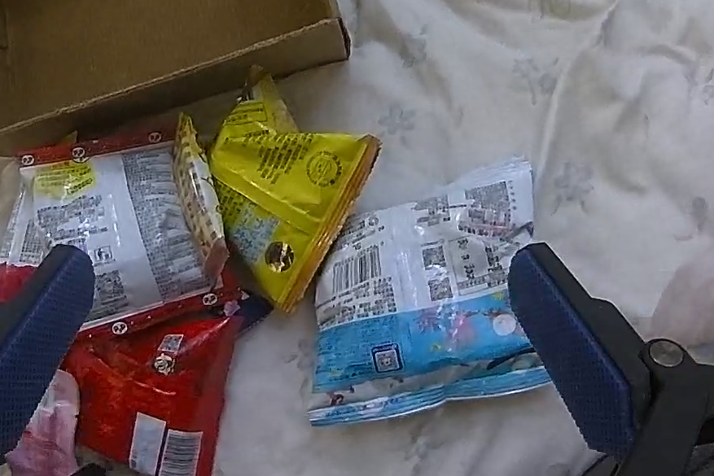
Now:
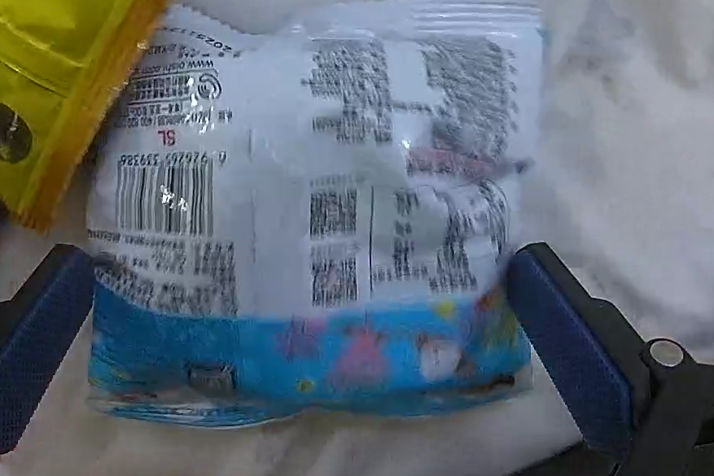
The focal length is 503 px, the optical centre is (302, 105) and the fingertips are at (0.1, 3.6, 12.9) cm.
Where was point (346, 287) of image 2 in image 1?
[446, 291]
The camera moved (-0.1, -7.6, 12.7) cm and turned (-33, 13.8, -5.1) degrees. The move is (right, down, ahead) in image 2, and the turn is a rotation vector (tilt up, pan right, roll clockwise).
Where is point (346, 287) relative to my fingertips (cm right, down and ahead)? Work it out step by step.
Same point in image 1: (446, 291)
Lens distortion: too large to triangulate
Depth by eye ≈ 9.8 cm
Right of the camera ≈ 0.9 cm
Down from the camera ≈ 3.7 cm
Offset = (right, down, depth) − fingertips = (0.9, 3.7, 9.8) − (0.1, 3.6, 12.9) = (0.8, 0.1, -3.1) cm
Between the fingers? maybe
